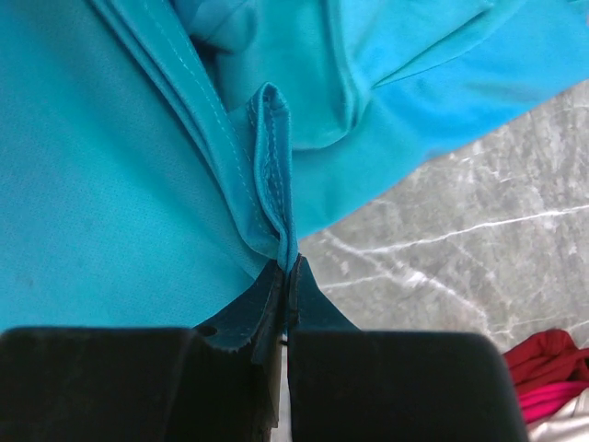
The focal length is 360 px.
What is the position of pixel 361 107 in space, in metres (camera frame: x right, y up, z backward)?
(0.030, 0.057, -0.185)

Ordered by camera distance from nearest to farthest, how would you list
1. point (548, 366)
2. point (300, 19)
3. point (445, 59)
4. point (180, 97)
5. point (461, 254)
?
point (180, 97), point (300, 19), point (445, 59), point (461, 254), point (548, 366)

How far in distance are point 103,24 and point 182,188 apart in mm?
67

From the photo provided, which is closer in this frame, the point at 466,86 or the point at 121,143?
the point at 121,143

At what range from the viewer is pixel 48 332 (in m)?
0.03

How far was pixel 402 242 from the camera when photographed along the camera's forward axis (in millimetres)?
241

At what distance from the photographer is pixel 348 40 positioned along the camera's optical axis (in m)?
0.17

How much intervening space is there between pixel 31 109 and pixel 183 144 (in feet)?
0.19

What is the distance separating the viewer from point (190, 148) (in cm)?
15.3

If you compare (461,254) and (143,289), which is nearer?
(143,289)

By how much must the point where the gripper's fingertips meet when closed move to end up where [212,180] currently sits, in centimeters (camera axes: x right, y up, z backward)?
(-3.4, 3.5, -0.8)

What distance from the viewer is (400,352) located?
0.03m

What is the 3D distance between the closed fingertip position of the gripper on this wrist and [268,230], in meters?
0.02

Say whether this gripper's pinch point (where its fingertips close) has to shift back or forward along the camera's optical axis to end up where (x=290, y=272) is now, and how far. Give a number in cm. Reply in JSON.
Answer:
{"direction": "back", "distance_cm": 2.7}

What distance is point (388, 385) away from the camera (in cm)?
3.1

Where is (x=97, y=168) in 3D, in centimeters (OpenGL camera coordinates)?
(-8.5, 2.1, -15.0)

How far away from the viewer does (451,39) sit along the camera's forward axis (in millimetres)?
195

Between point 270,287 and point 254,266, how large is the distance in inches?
2.49

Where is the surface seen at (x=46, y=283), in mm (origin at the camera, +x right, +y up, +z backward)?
(-117, -29, -163)

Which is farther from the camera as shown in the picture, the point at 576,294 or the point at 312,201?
the point at 576,294

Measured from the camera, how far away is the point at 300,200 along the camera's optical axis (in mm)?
209

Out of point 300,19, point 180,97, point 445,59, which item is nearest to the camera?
point 180,97

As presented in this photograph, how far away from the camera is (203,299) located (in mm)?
170

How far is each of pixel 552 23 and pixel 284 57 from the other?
0.529 ft

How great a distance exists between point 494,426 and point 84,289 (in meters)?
0.18

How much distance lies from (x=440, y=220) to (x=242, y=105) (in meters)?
0.15

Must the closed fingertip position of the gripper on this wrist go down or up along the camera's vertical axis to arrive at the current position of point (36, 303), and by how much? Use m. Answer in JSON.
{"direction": "down", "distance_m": 0.021}
